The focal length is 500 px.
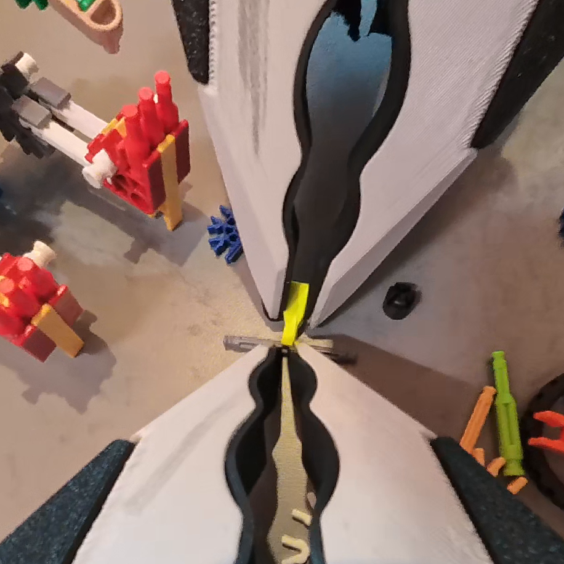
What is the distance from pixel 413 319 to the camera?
158 mm

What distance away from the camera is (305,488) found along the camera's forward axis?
5.34 inches

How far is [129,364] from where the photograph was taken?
0.16 m

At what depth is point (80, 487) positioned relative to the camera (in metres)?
0.08

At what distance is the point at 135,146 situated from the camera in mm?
138

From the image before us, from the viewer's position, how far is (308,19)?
11.3cm

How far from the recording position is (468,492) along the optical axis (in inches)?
3.02

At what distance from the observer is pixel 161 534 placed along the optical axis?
0.07m

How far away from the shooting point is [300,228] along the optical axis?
0.17 m
